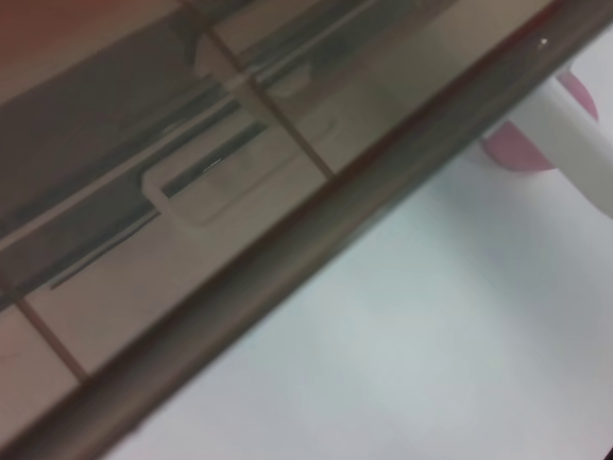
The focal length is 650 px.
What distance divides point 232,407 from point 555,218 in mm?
230

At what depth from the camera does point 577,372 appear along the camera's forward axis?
0.401 metres

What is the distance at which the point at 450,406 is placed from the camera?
0.377 meters

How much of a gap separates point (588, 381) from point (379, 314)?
0.139 metres

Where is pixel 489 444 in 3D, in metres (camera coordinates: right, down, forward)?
(0.106, 0.124, 0.379)

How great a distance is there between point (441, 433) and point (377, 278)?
3.75 inches

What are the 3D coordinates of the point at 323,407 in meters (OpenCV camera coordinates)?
(0.009, 0.099, 0.360)

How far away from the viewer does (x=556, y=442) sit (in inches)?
15.29

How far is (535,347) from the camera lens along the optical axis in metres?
0.397

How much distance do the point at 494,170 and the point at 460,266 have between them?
0.065 metres

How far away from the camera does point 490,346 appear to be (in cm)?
38.9

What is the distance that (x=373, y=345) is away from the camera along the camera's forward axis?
371 mm

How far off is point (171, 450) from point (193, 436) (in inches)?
0.52

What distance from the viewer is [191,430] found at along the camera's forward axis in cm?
34.3

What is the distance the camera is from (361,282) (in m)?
0.375

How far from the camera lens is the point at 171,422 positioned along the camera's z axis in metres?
0.341

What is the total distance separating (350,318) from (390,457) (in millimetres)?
80

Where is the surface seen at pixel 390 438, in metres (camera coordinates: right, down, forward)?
(0.047, 0.117, 0.366)
